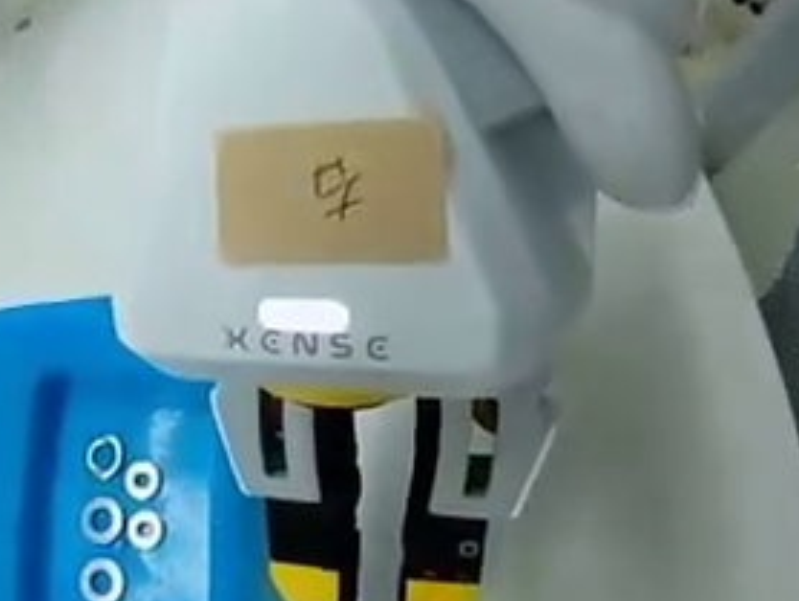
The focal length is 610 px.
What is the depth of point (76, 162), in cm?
32.0
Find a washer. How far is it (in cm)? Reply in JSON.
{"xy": [102, 579], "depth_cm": 20.9}
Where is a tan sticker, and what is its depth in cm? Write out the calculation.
Pixel: (346, 191)
Edge pixels: (216, 191), (446, 191)
Size in the image = 446 - 216 = 230 px
Physical size: about 2.5 cm
Distance from the camera = focal length * physical size / size in the image = 610 * 2.5 / 230 = 6.6 cm
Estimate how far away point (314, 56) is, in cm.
6.2
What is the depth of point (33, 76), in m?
0.372
